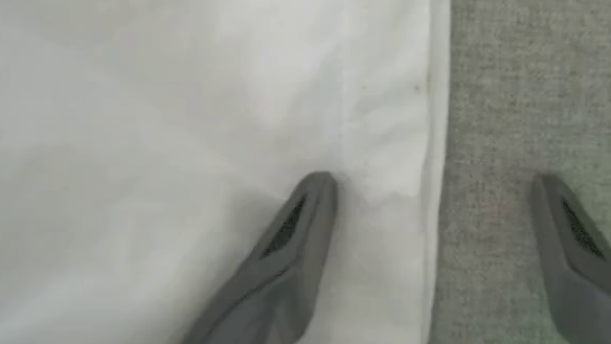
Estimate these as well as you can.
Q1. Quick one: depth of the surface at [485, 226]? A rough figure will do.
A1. ~9cm

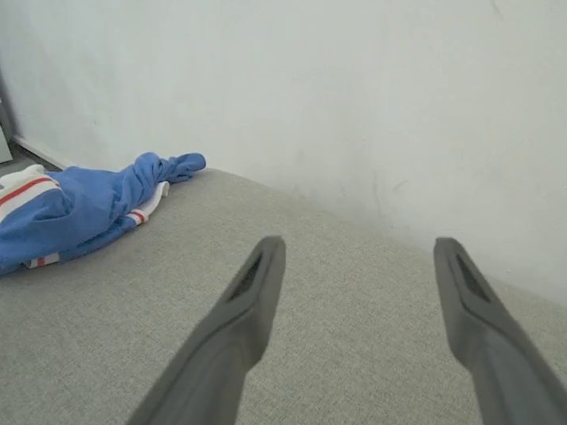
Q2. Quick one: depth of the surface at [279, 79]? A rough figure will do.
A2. ~59cm

